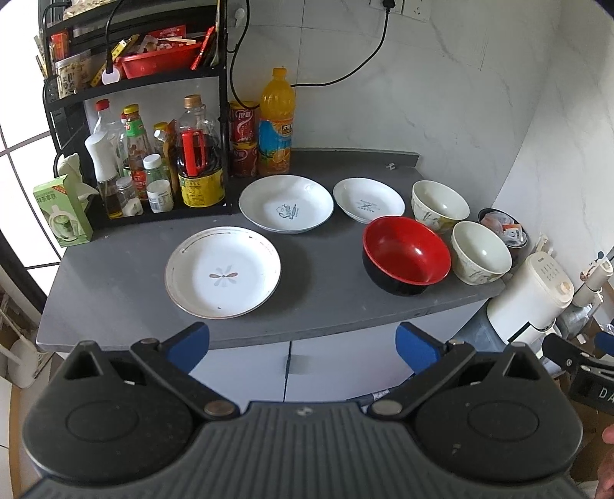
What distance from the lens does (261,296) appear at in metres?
0.450

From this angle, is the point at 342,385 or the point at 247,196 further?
the point at 342,385

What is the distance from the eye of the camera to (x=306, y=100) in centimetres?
65.5

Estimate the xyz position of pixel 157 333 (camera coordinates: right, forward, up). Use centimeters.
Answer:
(-23.3, 40.1, -12.5)

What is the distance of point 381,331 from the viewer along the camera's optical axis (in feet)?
1.702

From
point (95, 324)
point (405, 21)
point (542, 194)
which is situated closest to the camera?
point (95, 324)

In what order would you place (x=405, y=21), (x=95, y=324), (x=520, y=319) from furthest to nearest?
(x=520, y=319), (x=405, y=21), (x=95, y=324)

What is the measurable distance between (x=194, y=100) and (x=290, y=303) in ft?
1.348

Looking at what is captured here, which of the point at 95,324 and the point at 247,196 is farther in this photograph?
the point at 247,196

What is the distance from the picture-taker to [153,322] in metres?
0.413

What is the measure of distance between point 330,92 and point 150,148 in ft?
1.508

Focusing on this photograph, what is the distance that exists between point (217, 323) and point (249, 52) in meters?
0.585

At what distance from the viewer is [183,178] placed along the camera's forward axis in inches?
20.85

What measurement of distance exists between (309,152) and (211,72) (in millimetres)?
391

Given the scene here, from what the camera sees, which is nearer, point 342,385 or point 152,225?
point 152,225

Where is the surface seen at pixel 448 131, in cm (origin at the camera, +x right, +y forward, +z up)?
(48.0, 79.4, 40.9)

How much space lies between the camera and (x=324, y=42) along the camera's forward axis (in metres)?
0.542

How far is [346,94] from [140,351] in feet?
2.474

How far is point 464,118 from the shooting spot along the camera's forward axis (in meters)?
0.758

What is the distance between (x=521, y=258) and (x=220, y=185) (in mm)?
1110

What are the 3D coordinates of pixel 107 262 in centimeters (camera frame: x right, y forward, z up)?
(-39.8, 48.3, -1.4)

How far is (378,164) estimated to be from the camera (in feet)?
2.707

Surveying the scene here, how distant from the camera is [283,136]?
627 mm
